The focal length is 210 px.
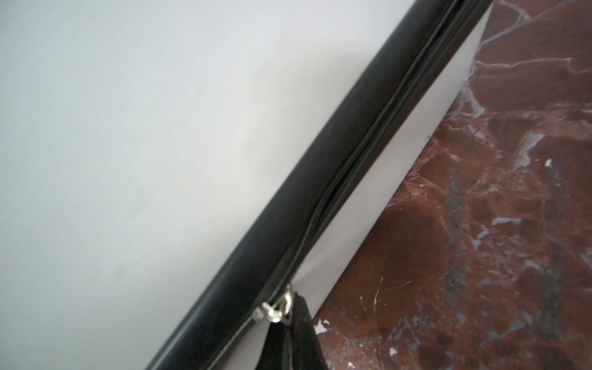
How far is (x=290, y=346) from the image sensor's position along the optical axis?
6.8 cm

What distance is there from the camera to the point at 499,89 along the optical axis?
7.03 inches

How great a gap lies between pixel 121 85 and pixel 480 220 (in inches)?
8.12

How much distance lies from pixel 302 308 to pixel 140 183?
0.068m

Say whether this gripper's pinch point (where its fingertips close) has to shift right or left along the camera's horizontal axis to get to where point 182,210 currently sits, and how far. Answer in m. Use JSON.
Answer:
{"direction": "left", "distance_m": 0.027}

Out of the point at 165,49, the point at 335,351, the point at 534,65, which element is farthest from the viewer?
the point at 534,65

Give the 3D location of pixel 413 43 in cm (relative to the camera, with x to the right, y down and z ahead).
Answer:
(4.1, -4.4, 6.9)

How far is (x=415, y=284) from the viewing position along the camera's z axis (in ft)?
0.485

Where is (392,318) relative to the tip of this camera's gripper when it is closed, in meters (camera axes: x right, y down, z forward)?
(0.074, 0.036, 0.051)

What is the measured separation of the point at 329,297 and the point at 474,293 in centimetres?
9.5

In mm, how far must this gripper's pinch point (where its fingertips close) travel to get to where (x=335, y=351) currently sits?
92

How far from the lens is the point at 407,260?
0.156m

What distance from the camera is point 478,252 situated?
0.140 metres

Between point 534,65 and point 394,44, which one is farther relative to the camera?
point 534,65

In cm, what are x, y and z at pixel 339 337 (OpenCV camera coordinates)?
(3.8, 10.5, 15.4)

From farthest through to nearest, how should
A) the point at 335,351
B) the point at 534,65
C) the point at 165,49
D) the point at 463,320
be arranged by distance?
the point at 534,65 → the point at 335,351 → the point at 463,320 → the point at 165,49

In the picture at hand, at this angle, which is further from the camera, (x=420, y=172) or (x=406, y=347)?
(x=420, y=172)

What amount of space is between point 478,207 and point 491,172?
0.097 feet

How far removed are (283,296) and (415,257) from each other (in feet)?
0.412

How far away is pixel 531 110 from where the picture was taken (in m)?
0.162

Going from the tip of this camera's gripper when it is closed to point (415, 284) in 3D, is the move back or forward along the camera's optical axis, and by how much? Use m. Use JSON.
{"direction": "forward", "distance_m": 0.054}

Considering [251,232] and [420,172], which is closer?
[251,232]

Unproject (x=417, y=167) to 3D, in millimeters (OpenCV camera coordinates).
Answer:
(113, -15, 182)

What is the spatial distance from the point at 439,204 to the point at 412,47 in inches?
5.24

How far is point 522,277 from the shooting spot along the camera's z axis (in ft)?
0.413

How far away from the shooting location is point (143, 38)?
0.053 m

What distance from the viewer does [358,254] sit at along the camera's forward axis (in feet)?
0.567
